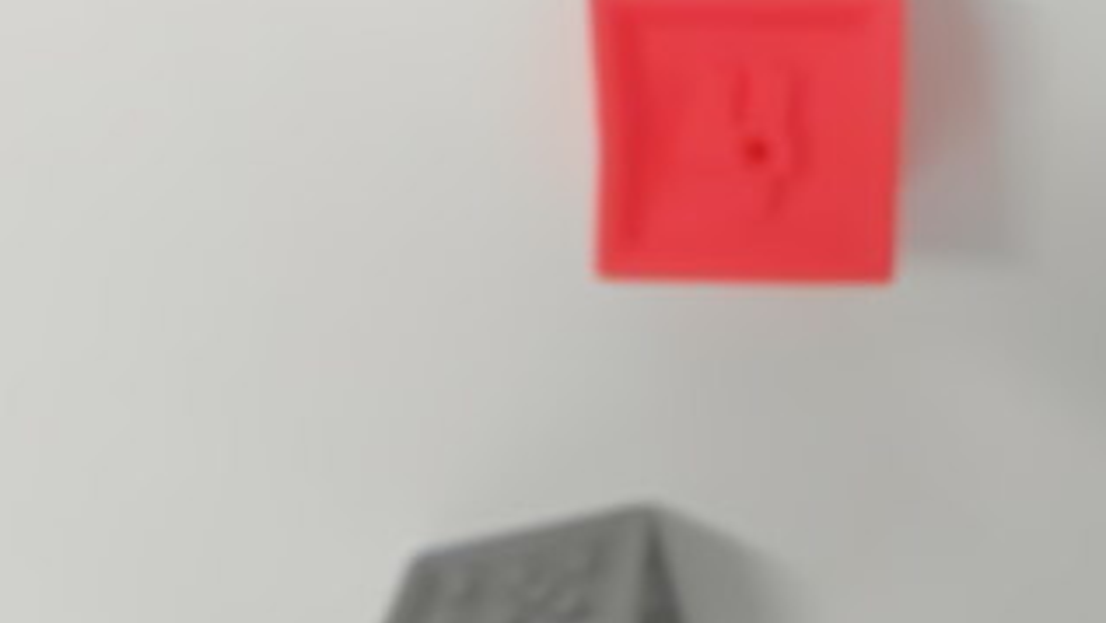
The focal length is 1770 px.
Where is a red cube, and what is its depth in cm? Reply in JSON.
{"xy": [747, 64], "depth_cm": 30.5}
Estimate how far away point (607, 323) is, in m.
0.37
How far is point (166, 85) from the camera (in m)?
0.36
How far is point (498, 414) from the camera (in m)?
0.38
